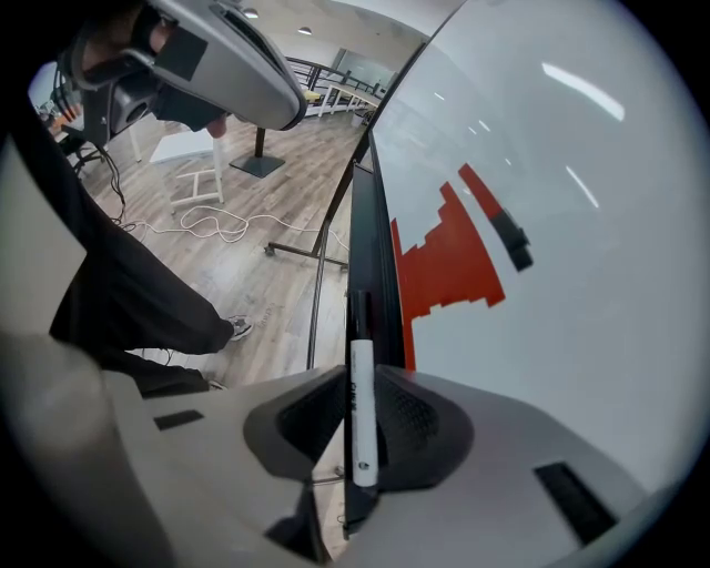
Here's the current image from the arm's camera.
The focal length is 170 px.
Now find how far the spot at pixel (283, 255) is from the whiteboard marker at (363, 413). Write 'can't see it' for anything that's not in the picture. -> 105.2 cm
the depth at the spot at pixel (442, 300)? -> 10.0 cm
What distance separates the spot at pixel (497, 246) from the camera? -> 7.2 cm
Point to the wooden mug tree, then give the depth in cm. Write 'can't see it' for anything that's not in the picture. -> can't see it
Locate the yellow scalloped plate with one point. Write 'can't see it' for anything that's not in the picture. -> can't see it
